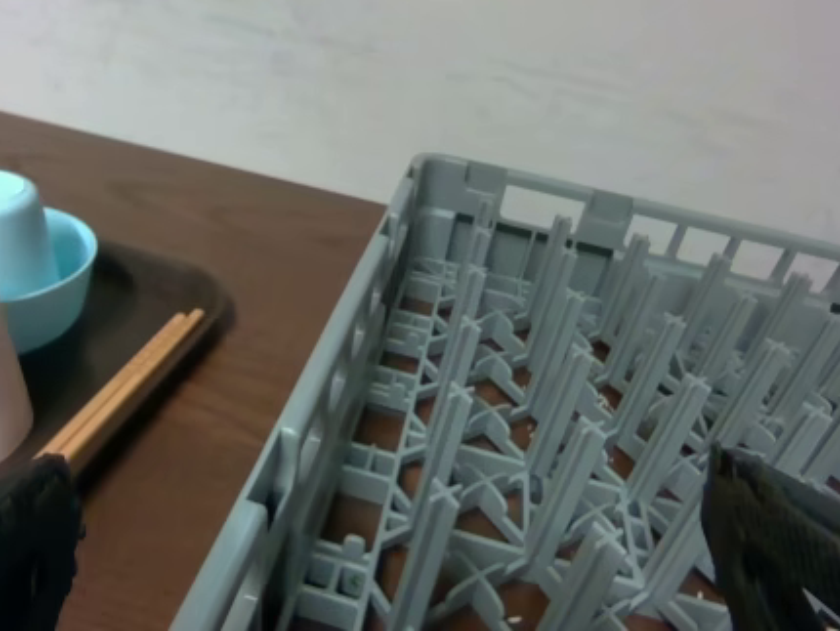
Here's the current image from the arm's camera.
Question: How far ahead of the fingertips is the light blue bowl near (42, 311), measured along the gripper's pointing direction in centimeters?
Answer: The light blue bowl near (42, 311) is 22.6 cm ahead.

Question: The light blue bowl near (42, 311) sideways from the fingers: how far in centimeters?
Answer: Maybe 18.1 cm to the left.

